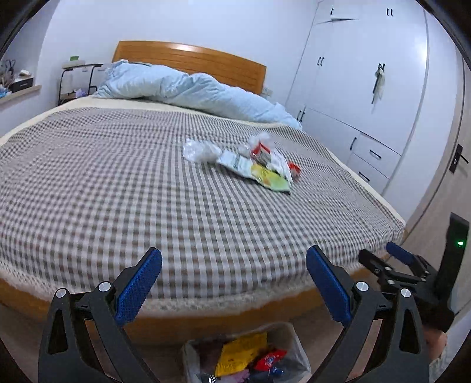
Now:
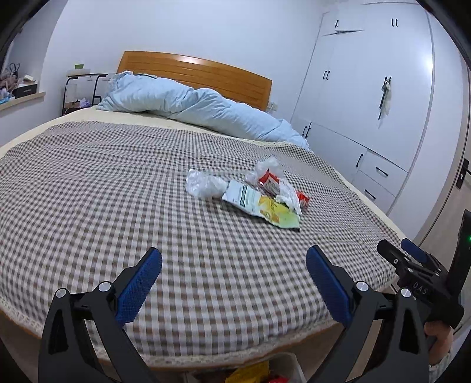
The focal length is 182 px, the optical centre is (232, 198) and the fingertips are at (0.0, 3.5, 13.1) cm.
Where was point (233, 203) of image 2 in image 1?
[227, 166]
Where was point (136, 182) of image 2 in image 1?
[135, 153]
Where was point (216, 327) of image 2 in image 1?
[210, 267]
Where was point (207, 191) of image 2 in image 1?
[202, 154]
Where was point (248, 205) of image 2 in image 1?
[240, 169]
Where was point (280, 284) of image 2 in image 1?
[271, 233]
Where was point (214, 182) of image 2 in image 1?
[209, 146]
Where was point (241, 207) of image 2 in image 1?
[234, 170]
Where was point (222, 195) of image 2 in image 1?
[217, 159]
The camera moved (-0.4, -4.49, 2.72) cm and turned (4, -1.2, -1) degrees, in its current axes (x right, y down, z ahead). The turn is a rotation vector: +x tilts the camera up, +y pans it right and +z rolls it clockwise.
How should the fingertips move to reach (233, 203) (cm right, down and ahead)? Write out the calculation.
Match in image 1: (227, 166)
Lens distortion: small
With the camera's turn undone = (227, 166) rotated by (-4, 1.2, 1) degrees = (231, 179)
Shift in y = 179 - 203 = -24 px
Pixels from centre = 179 - 198 = -19 px
Depth = (focal length · move down - pixels from centre · move ahead) / shift = (182 · (-4.49) - (-19) · 2.72) / (-24) = (-817.18 - (-51.68)) / (-24) = -765.5 / (-24) = 31.9 cm
Right of the camera = (x - centre x) · depth / focal length = (233 - 232) · 31.9 / 182 = 0.2 cm
Down from the camera = (y - centre y) · depth / focal length = (203 - 198) · 31.9 / 182 = 0.9 cm
Offset = (right, down, depth) - fingertips = (0.2, 0.9, 31.9) - (0.0, 3.5, 13.1) = (0.2, -2.6, 18.8) cm
If I closed now, would that point be between the fingertips? no
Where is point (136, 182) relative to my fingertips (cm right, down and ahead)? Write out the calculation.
Match in image 1: (135, 153)
Lens distortion: too large to triangulate
Estimated depth ≈ 30.4 cm
Right of the camera ≈ -18.1 cm
Down from the camera ≈ -2.9 cm
Offset = (right, down, depth) - fingertips = (-18.1, -2.9, 30.4) - (0.0, 3.5, 13.1) = (-18.1, -6.4, 17.3) cm
If I closed now, would that point be between the fingertips? no
